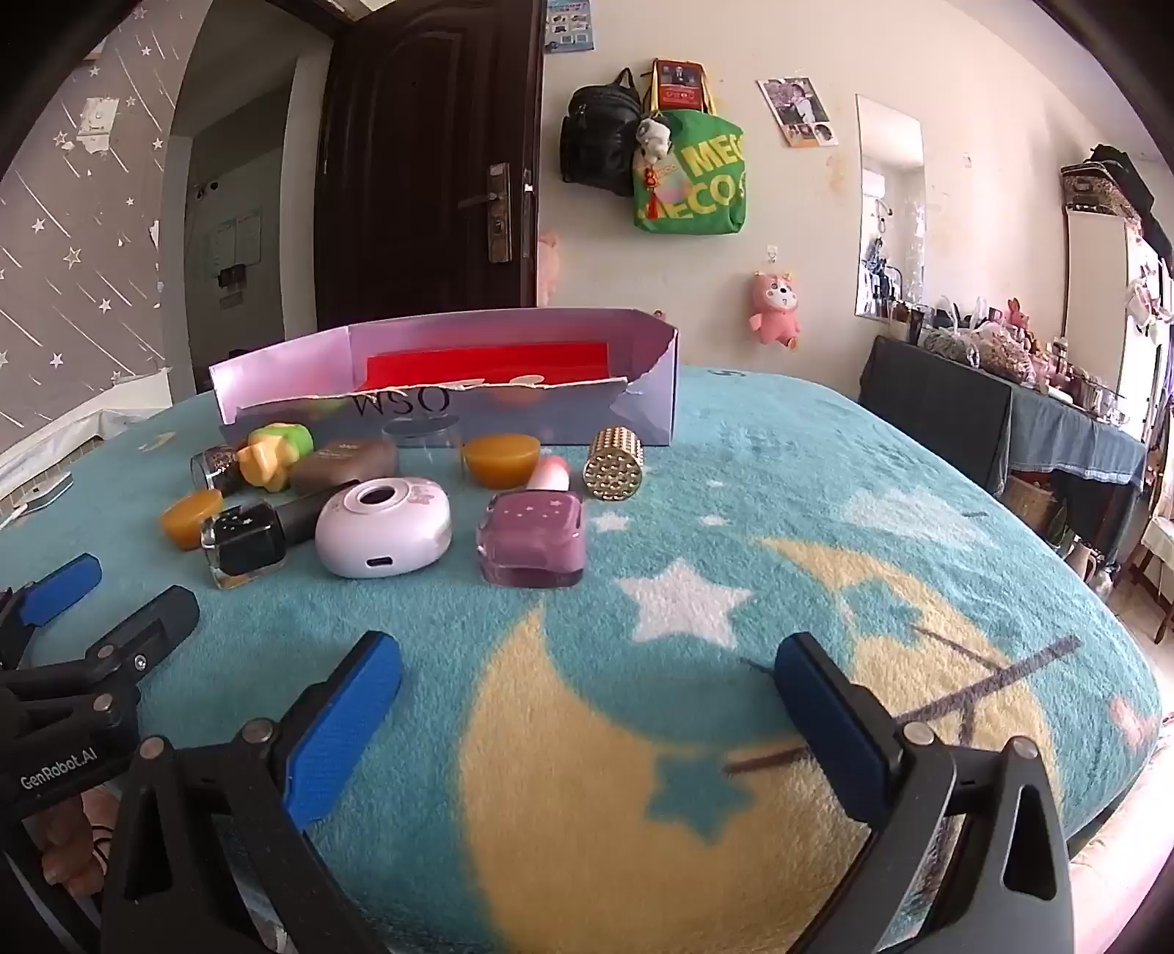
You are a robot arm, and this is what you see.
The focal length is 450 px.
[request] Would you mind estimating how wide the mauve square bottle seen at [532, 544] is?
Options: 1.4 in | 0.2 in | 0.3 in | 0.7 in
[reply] 1.4 in
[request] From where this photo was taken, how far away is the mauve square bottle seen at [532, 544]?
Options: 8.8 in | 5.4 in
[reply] 5.4 in
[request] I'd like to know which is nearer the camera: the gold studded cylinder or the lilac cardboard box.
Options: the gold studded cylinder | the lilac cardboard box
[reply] the gold studded cylinder
